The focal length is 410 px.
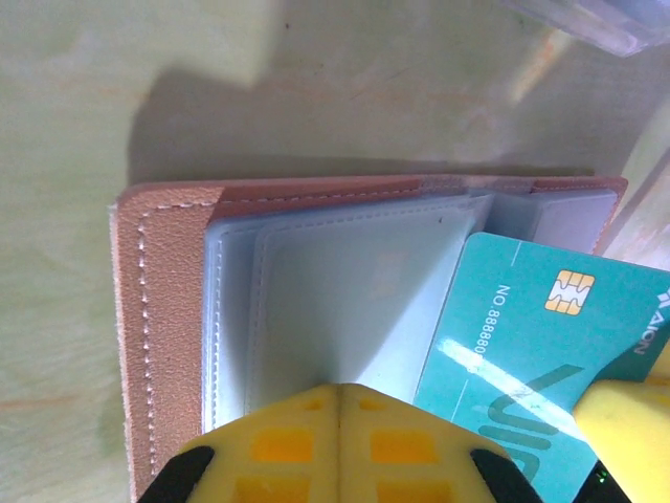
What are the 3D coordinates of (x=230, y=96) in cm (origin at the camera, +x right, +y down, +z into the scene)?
(-1.6, -2.3, 6.1)

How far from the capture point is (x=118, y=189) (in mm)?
58

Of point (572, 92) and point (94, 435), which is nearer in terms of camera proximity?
point (94, 435)

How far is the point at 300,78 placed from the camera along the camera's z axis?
0.066 meters

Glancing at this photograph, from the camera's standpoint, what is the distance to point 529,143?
110mm

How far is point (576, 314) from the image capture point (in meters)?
0.099

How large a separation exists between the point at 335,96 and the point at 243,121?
0.017m

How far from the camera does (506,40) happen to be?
8.8 centimetres

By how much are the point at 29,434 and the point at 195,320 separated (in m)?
0.033

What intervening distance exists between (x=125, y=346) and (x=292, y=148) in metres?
0.042

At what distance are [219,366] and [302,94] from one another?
4.9 centimetres

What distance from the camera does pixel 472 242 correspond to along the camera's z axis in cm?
9.9

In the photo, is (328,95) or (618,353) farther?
(618,353)

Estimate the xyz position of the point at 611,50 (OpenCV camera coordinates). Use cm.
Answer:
(7.6, -5.5, 11.1)

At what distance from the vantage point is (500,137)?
0.102 metres

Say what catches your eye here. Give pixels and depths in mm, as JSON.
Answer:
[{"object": "teal credit card", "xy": [512, 336], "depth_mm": 104}]

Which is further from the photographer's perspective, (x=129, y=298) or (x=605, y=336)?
(x=605, y=336)

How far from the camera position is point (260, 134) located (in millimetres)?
66
